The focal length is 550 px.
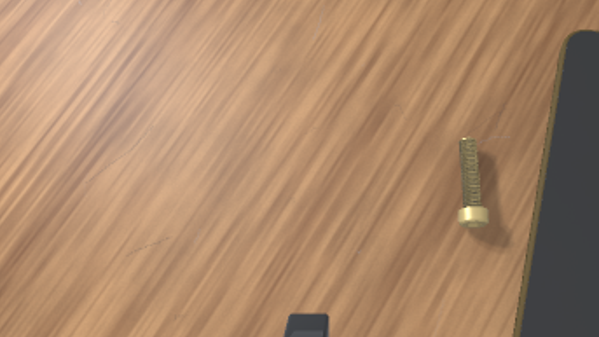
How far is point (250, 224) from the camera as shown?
255 mm

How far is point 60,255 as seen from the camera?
272 millimetres

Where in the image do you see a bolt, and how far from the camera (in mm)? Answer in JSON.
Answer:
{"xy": [470, 187], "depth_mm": 227}

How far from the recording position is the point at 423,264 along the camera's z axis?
0.23 m

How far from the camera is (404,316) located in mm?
224

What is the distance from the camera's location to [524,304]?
0.21m

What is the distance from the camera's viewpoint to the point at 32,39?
1.069 feet

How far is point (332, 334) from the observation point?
0.23 metres

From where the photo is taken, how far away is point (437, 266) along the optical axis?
8.96 inches
